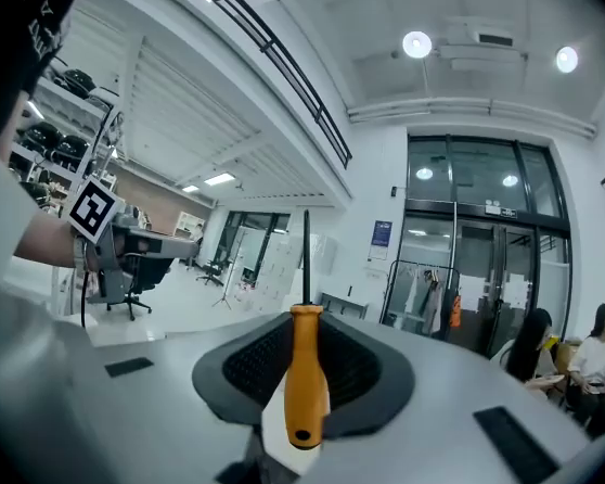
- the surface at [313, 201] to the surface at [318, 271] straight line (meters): 1.59
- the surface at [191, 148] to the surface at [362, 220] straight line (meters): 3.56
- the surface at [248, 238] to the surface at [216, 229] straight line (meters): 1.64
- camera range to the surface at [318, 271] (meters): 2.63
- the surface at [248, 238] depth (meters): 4.86
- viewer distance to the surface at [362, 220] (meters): 2.79
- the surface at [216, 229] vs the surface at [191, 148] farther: surface at [216, 229]
